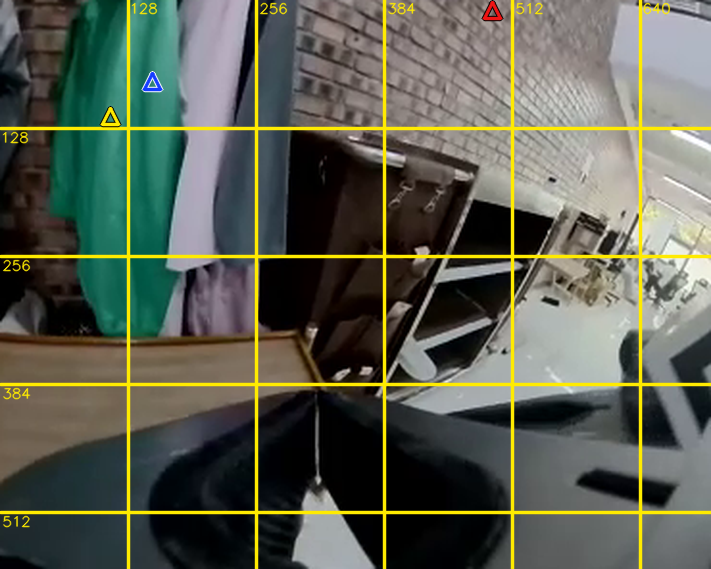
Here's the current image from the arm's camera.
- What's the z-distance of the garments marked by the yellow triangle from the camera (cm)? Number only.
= 26.4
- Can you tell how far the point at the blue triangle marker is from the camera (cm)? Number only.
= 27.4
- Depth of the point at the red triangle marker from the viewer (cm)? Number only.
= 95.6
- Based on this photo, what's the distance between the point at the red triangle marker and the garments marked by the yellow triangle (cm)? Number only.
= 157.3
